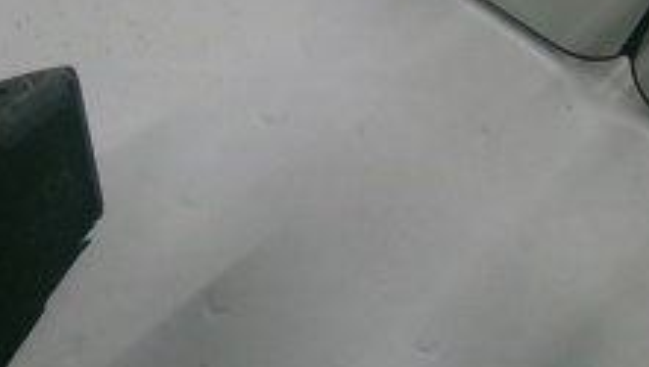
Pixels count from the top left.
Prompt: How much distance lies between point <530, 280> and point <336, 104>, point to point? Measure in cm. Use a full sentence.
Response: As the crow flies, point <530, 280> to point <336, 104> is 5.2 cm.

Prompt: Could you estimate how far point <518, 286> is from the camera? Measure in cm. Use a full sentence.
Response: The picture puts point <518, 286> at a depth of 11.4 cm.

Prompt: What is the depth value of point <336, 104>? Measure in cm. Use a full sentence.
Response: The distance from the camera to point <336, 104> is 13.4 cm.

Prompt: camera to point <538, 89> distance pls
Measure in cm. Use a full sentence.
Response: The distance from the camera to point <538, 89> is 13.6 cm.

Prompt: how far between point <594, 365> and point <456, 206>
Measure in cm. Use a full sentence.
Response: The segment joining point <594, 365> and point <456, 206> has a length of 3.6 cm.

Prompt: what is distance between point <538, 89> and point <518, 286>
Measure in cm. Use a full sentence.
Response: A straight line from point <538, 89> to point <518, 286> would be 4.7 cm long.

Prompt: Determine whether point <386, 353> is positioned at a distance of less than 20 cm from the camera. (yes/no)
Response: Yes.

